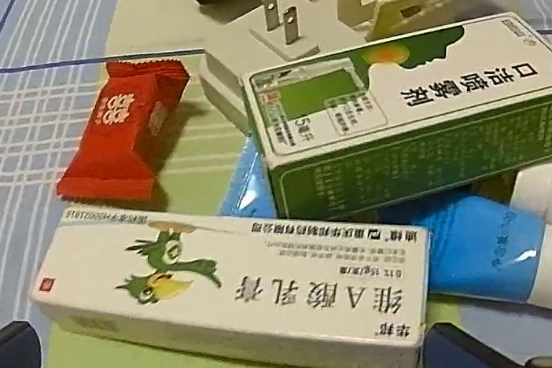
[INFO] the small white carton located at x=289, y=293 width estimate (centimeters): 4
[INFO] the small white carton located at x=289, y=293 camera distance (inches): 7
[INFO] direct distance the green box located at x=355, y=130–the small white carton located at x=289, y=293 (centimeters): 5
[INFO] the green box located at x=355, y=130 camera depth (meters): 0.18
